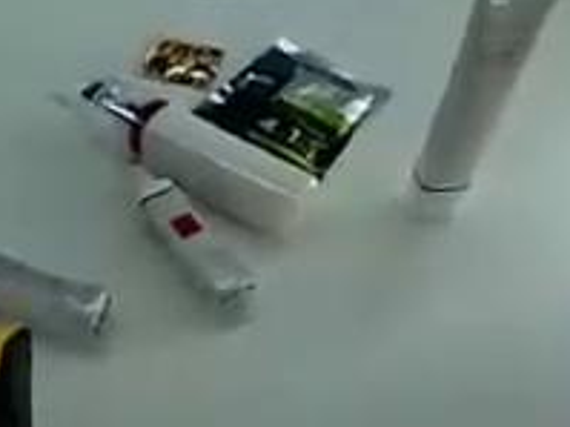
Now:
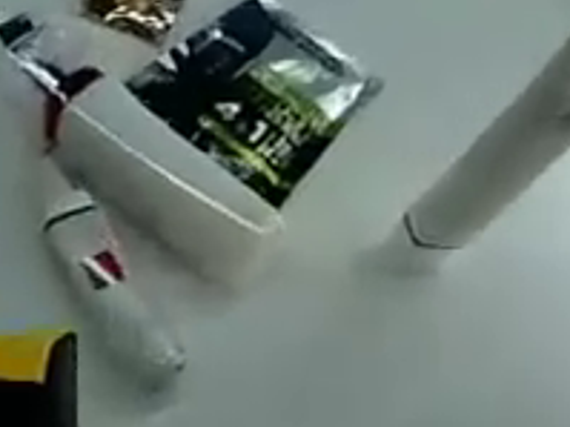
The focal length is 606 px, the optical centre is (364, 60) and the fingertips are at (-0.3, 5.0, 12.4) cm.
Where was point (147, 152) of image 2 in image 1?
[208, 150]
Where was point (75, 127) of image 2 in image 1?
[153, 140]
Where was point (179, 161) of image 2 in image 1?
[234, 154]
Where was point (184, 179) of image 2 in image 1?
[239, 166]
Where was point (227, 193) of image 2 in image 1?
[273, 173]
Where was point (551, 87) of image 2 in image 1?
[485, 31]
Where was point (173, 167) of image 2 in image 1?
[230, 159]
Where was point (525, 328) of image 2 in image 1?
[543, 254]
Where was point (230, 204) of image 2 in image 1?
[275, 181]
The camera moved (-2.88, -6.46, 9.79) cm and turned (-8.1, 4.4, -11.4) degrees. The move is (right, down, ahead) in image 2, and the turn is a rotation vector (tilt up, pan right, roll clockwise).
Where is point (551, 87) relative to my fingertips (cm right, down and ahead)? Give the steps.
Same point in image 1: (485, 31)
Lens distortion: small
Corrected for the turn = (485, 31) rotated by (8.1, -4.4, 11.4) degrees = (451, -34)
Parallax in y = -34 − 87 = -121 px
Pixels from centre = -34 − 60 = -94 px
Depth = (focal length × move down − pixels from centre × move ahead) / parallax = (606 × (-6.46) − (-94) × 9.79) / (-121) = (-3914.76 − (-920.26)) / (-121) = -2994.5 / (-121) = 24.7 cm
Right of the camera ≈ 7.9 cm
Down from the camera ≈ 1.2 cm
Offset = (right, down, depth) − fingertips = (7.9, 1.2, 24.7) − (-0.3, 5.0, 12.4) = (8.2, -3.8, 12.3) cm
Would closing now pinch that exact spot? no
